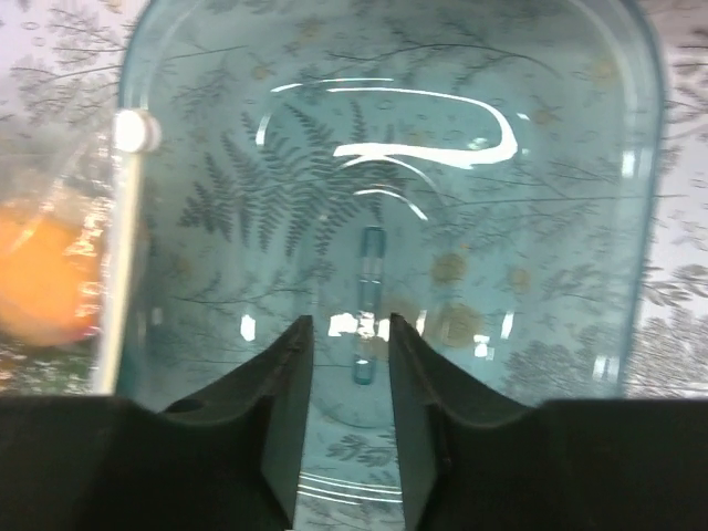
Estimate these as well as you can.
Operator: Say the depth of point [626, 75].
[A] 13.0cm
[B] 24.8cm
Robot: B
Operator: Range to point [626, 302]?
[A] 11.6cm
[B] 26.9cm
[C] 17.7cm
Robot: B
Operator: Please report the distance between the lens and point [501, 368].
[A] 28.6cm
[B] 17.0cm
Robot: A
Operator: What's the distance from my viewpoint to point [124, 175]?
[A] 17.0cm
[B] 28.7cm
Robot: A
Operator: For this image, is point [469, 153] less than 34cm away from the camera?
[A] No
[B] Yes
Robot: B
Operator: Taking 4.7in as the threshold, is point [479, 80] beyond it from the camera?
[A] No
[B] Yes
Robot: B
